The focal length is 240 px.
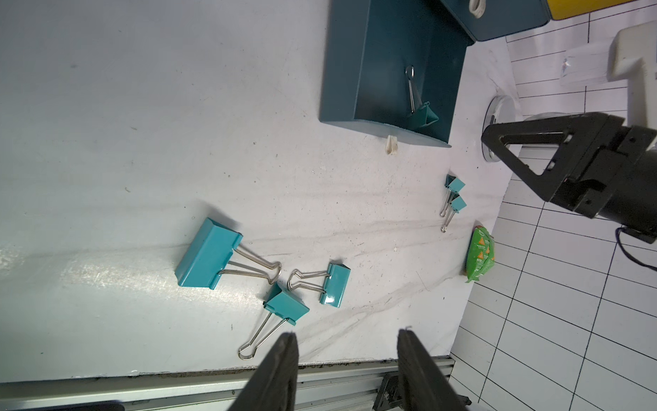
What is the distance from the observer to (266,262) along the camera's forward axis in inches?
10.31

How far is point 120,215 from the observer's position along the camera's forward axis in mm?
181

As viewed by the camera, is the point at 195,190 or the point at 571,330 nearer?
the point at 195,190

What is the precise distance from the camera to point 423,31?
1.103 feet

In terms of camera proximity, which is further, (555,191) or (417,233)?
(417,233)

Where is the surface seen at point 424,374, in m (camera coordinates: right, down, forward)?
(0.027, 0.045, 0.066)

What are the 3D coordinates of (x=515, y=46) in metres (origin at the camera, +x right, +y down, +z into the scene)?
(0.451, -0.358, 0.548)

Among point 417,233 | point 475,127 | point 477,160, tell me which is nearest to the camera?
point 417,233

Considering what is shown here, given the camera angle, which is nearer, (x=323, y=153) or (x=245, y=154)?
(x=245, y=154)

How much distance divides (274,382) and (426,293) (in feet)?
1.763

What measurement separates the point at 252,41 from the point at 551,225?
892 mm

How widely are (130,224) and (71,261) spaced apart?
38 mm

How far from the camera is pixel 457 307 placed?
2.181ft

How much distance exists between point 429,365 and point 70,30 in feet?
0.803

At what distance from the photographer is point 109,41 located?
16.0cm

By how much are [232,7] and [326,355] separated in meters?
0.402

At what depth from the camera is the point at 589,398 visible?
1.712ft

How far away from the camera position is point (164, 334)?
21.5cm

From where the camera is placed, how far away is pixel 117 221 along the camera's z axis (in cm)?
18.0

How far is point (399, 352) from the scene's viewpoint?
0.283ft

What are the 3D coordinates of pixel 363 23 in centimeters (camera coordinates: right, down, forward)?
(3.1, -14.9, 20.7)

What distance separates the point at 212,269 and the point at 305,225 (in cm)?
10.8

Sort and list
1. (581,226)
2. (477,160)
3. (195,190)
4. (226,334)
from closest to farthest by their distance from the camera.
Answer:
1. (195,190)
2. (226,334)
3. (477,160)
4. (581,226)
